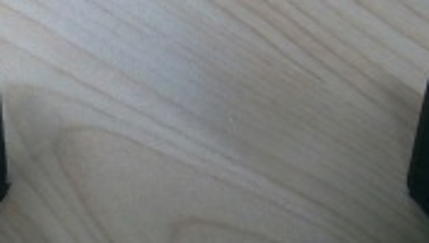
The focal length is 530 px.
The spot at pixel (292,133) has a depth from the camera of 109 millimeters.
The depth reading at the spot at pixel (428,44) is 121 millimeters.
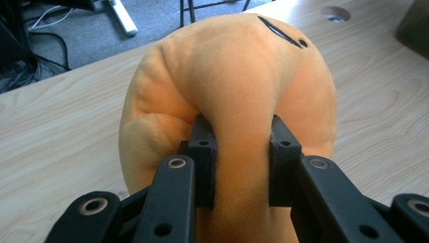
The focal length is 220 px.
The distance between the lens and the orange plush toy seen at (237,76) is 86 millimeters.
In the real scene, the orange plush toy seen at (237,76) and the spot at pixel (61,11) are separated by 1984 millimeters, point to point.
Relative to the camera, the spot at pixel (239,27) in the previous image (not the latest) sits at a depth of 118 millimeters.
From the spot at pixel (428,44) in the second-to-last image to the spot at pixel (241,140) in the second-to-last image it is 49 millimeters.
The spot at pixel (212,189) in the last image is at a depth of 80 millimeters.
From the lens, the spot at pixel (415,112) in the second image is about 259 millimeters away.
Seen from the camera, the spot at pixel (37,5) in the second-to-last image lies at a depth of 115 millimeters.
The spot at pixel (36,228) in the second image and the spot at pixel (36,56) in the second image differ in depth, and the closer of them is the spot at pixel (36,228) in the second image.
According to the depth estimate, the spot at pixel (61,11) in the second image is 1549 millimeters from the camera.
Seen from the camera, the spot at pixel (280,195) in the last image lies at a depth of 80 millimeters.
